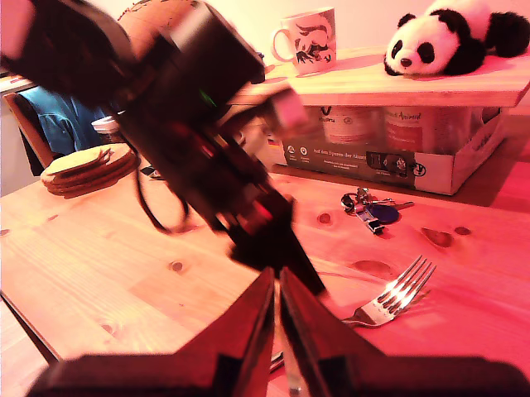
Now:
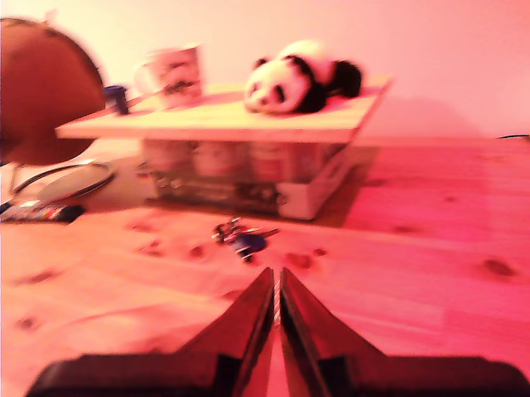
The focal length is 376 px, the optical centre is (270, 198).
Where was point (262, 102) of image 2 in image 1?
[406, 63]
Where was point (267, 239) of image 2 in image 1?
[400, 212]
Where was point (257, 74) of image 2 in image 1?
[402, 31]
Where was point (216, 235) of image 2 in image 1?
[344, 203]
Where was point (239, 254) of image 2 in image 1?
[369, 225]
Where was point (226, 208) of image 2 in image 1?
[355, 177]
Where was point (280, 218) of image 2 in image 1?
[415, 191]
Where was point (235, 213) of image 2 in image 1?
[365, 184]
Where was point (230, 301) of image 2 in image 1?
[360, 271]
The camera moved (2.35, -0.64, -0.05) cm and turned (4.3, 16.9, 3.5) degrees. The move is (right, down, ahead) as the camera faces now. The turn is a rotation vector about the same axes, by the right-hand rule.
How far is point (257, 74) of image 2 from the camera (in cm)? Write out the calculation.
Same point in image 1: (402, 31)
Lens distortion: small
Corrected for the turn = (402, 31) rotated by (-4.3, -16.9, -3.5) degrees = (275, 68)
Shift in x = 275 - 257 = 18 px
Pixels from centre = 275 - 270 = 5 px
Depth = (focal length * move right - pixels from centre * move ahead) / shift = (376 * 2.35 - 5 * (-0.05)) / 18 = (883.6 - (-0.25)) / 18 = 883.85 / 18 = 49.1 cm
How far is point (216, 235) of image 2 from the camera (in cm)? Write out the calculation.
Same point in image 1: (344, 203)
Lens distortion: small
Corrected for the turn = (344, 203) rotated by (-4.3, -16.9, -3.5) degrees = (233, 230)
Shift in x = 233 - 216 = 17 px
Pixels from centre = 233 - 270 = -37 px
Depth = (focal length * move right - pixels from centre * move ahead) / shift = (376 * 2.35 - (-37) * (-0.05)) / 17 = (883.6 - 1.85) / 17 = 881.75 / 17 = 51.9 cm
